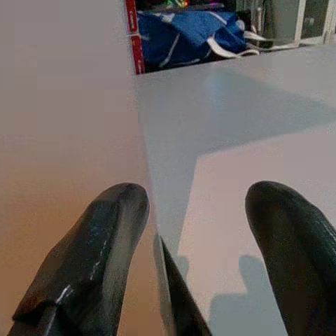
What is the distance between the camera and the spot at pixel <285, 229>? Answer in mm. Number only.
76

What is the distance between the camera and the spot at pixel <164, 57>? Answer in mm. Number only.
837

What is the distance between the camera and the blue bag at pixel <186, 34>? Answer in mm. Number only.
811

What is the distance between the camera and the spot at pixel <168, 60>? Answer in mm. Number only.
840

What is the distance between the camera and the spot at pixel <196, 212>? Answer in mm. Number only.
251

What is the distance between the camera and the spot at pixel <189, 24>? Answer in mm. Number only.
815

